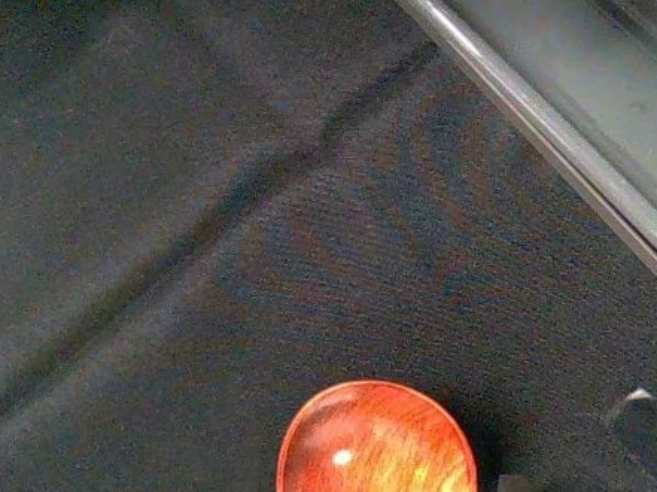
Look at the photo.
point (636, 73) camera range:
8.1 inches.
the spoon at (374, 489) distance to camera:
6.9 inches.
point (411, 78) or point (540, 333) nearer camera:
Point (540, 333).
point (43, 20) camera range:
10.7 inches.
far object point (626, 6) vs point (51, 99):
Point (51, 99).
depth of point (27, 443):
8.8 inches.
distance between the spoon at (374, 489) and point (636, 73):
6.6 inches.
